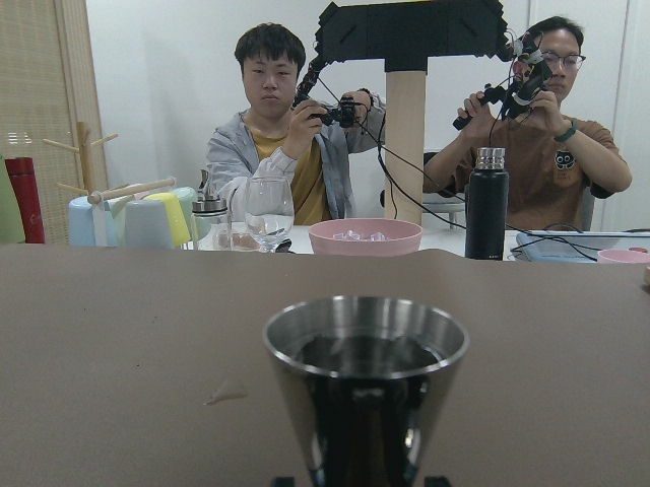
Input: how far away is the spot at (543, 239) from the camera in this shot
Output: About 945 millimetres
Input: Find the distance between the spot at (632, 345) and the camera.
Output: About 353 millimetres
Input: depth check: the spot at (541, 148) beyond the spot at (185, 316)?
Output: Yep
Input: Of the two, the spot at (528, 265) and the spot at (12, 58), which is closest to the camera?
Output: The spot at (528, 265)
